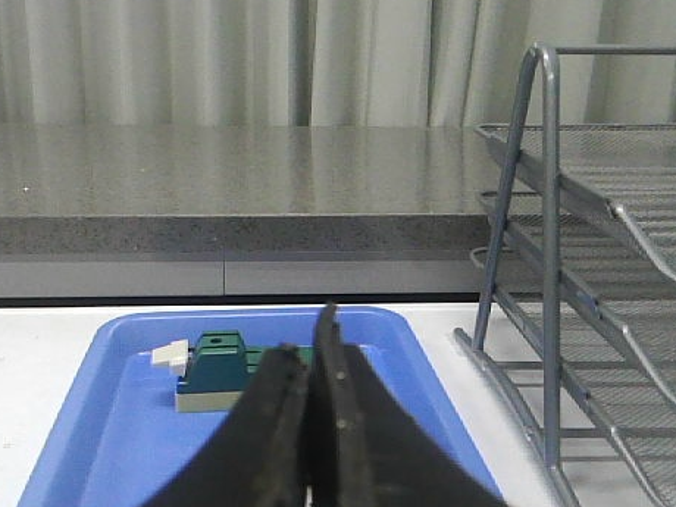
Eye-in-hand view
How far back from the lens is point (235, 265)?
About 0.730 metres.
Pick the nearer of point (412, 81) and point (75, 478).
Point (75, 478), it seems.
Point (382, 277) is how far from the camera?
Approximately 0.751 metres.
